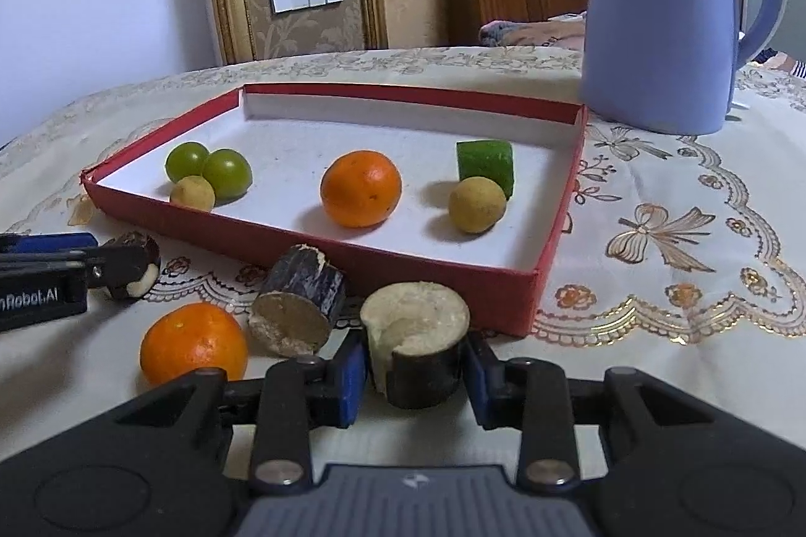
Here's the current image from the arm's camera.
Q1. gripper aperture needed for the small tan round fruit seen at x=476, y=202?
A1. 2.9 centimeters.

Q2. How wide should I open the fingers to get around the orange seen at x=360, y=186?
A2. 4.3 centimeters.

